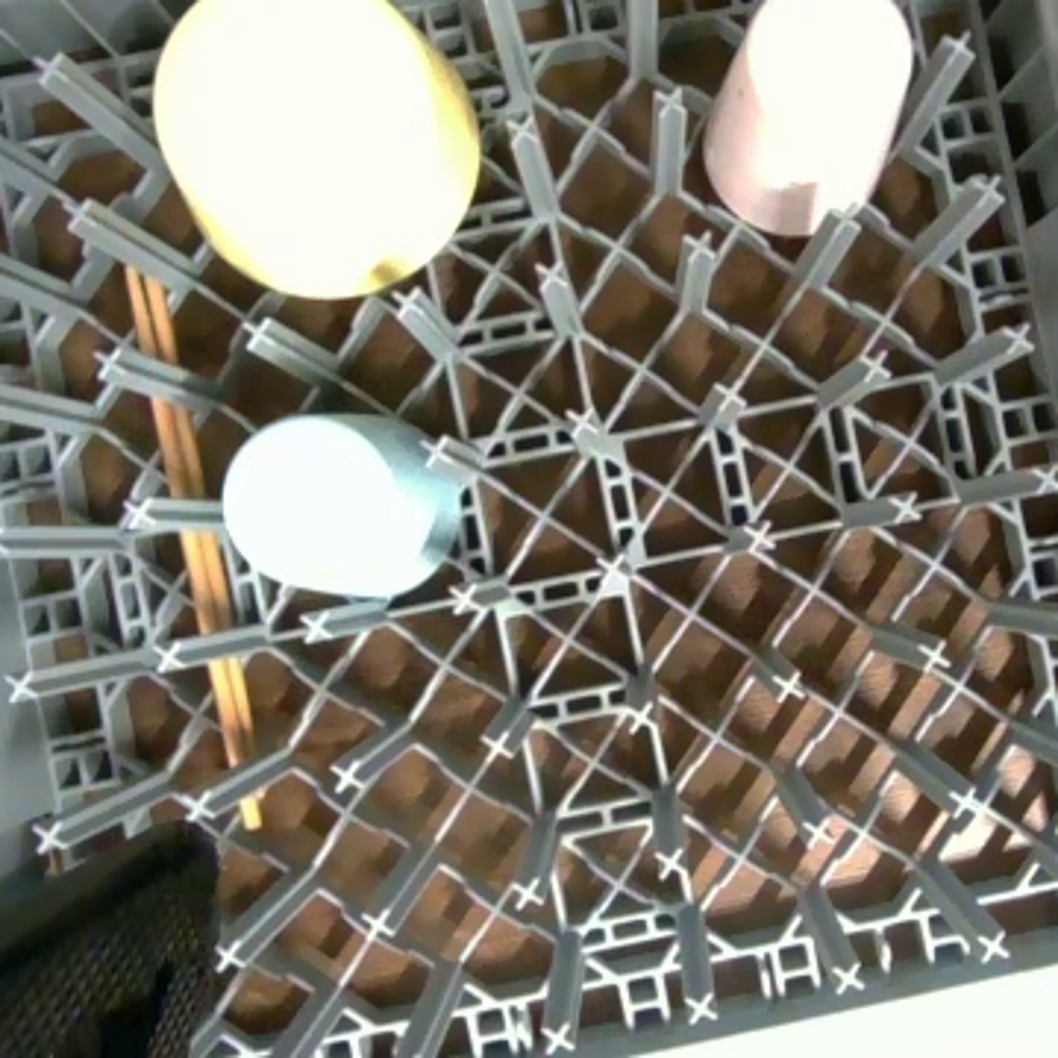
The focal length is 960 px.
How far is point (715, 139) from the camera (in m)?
0.38
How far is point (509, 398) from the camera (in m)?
0.42
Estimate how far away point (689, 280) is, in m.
0.39
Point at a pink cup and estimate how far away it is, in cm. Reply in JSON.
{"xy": [800, 133], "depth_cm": 33.6}
